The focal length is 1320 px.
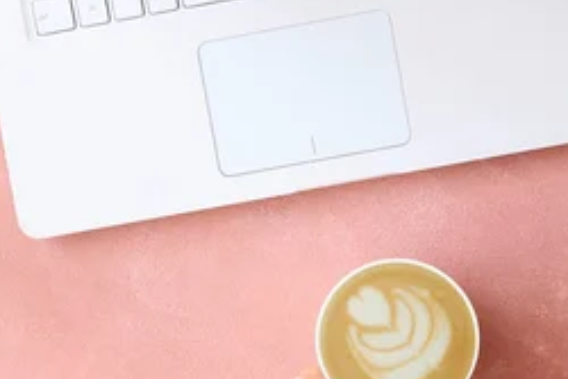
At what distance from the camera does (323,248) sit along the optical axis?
3.10ft

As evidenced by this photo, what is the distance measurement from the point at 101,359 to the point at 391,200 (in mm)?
240

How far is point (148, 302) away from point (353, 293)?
16cm

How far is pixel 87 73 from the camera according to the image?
92cm

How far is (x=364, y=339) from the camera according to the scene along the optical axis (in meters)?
0.87

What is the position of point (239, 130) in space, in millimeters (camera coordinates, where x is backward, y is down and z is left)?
(-919, -41, 31)

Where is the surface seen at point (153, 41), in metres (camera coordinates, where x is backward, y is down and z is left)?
(-0.92, -0.10, 0.09)

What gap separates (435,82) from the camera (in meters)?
0.91

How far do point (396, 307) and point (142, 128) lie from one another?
22cm

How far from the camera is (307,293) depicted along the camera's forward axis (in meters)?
0.95

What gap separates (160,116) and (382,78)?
16 centimetres

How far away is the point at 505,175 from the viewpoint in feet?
3.08

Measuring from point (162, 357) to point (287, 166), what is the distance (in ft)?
0.55

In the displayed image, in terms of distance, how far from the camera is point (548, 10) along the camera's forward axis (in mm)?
902

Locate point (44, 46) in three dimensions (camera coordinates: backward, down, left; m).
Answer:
(-0.93, -0.10, 0.17)

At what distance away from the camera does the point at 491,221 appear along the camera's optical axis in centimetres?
94

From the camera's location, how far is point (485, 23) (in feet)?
2.98

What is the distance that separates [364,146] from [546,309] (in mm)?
178
